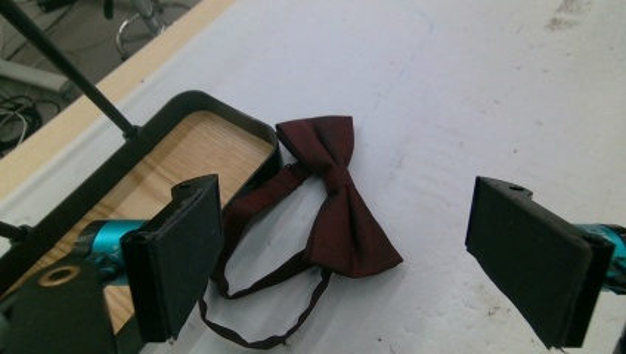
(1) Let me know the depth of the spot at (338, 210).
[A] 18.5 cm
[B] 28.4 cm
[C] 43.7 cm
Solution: A
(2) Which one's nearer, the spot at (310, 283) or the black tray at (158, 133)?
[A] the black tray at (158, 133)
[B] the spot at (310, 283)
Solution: B
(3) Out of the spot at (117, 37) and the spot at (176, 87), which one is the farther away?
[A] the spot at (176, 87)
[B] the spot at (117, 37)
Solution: B
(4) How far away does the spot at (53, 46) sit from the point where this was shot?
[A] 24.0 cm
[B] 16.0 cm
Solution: B
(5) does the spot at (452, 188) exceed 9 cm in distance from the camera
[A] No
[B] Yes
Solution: B
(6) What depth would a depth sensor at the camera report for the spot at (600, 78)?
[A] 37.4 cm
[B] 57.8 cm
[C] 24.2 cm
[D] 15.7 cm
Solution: C
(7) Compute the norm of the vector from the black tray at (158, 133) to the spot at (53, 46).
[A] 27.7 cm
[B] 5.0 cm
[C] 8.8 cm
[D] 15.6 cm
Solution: C
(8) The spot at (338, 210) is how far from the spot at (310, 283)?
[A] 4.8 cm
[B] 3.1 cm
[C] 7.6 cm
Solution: A
